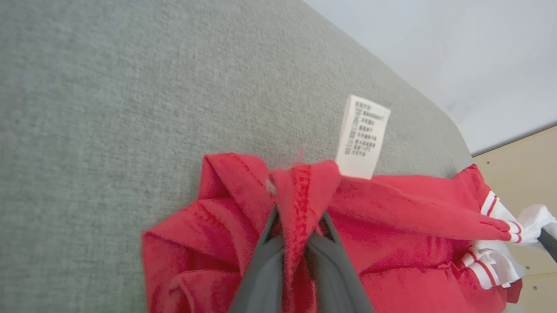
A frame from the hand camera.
distance camera to point (437,144): 355 mm
distance from camera to point (227,117): 145 mm
which nearer point (33,180) or point (253,128): point (33,180)
